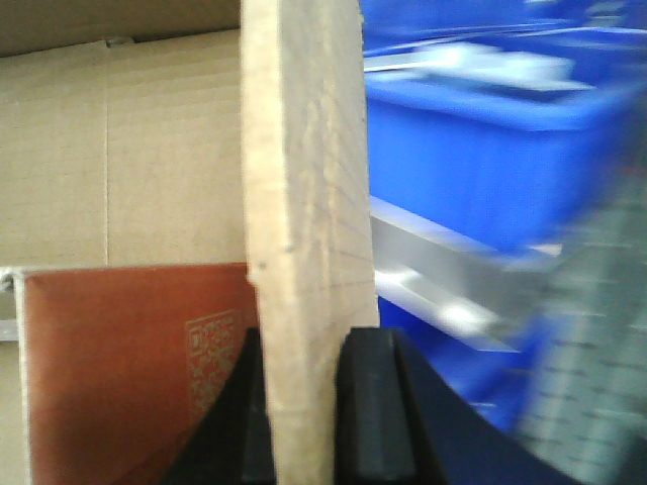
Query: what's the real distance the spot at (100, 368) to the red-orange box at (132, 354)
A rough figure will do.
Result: 12 mm
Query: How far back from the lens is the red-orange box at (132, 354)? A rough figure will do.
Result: 135 mm, roughly.
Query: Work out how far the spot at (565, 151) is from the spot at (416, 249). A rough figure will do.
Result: They're about 179 mm apart.
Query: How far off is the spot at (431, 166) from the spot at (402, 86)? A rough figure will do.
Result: Just about 84 mm.
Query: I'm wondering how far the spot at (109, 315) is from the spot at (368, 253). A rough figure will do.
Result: Just about 74 mm.
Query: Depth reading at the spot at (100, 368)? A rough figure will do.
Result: Looks like 124 mm.
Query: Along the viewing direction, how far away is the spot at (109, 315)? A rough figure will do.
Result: That's 126 mm.
